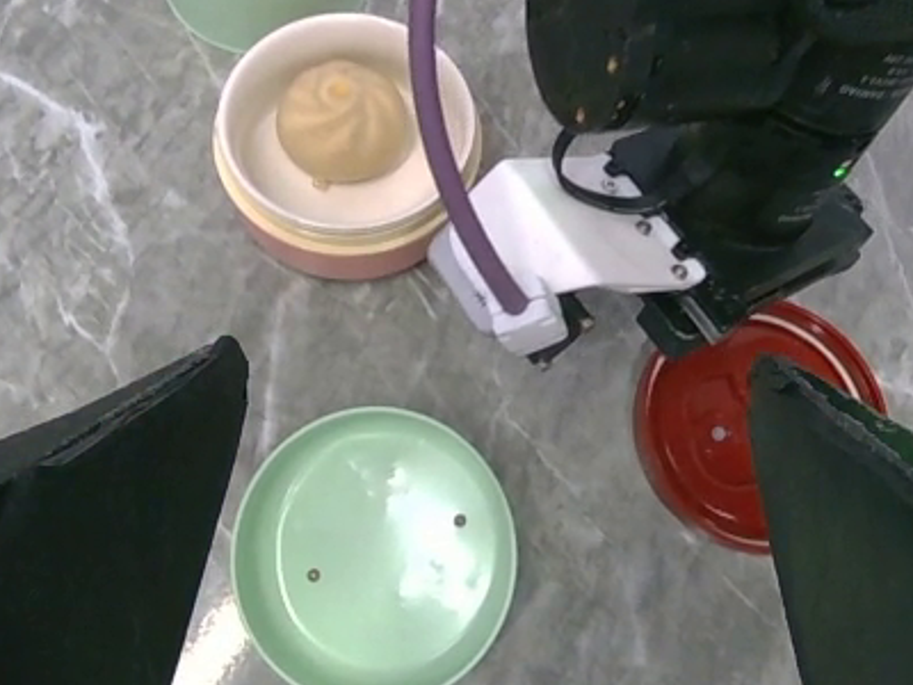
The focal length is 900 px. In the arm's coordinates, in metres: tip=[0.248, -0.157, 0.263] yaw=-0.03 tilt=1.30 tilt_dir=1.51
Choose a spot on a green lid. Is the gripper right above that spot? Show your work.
Green lid: pixel (377, 535)
Where the gripper would land: (443, 542)
Offset right in the picture ≈ -0.027 m
Offset up in the picture ≈ 0.003 m
Picture right, in the arm's axes = (cos(yaw), sin(yaw)) = (cos(-0.03), sin(-0.03)) = (1.000, -0.030)
Picture up, in the arm's axes = (-sin(yaw), cos(yaw)) = (0.030, 1.000)
Move = offset right * picture right + offset up * picture up = -0.027 * (1.000, -0.030) + 0.003 * (0.030, 1.000) = (-0.027, 0.004) m
New position = tip + move = (0.248, -0.157) + (-0.027, 0.004) = (0.221, -0.153) m
Distance to move = sqrt((-0.027)^2 + 0.004^2) = 0.027 m
Lined up (within 0.02 m)? 0.027 >= 0.02, so no
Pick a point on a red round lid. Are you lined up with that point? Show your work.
Red round lid: pixel (692, 409)
Where the gripper would land: (443, 542)
Offset right in the picture ≈ 0.110 m
Offset up in the picture ≈ 0.062 m
Picture right, in the arm's axes = (cos(yaw), sin(yaw)) = (cos(-0.03), sin(-0.03)) = (1.000, -0.030)
Picture up, in the arm's axes = (-sin(yaw), cos(yaw)) = (0.030, 1.000)
Move = offset right * picture right + offset up * picture up = 0.110 * (1.000, -0.030) + 0.062 * (0.030, 1.000) = (0.112, 0.059) m
New position = tip + move = (0.248, -0.157) + (0.112, 0.059) = (0.360, -0.098) m
Distance to move = sqrt(0.112^2 + 0.059^2) = 0.127 m
Lined up (within 0.02 m)? 0.127 >= 0.02, so no
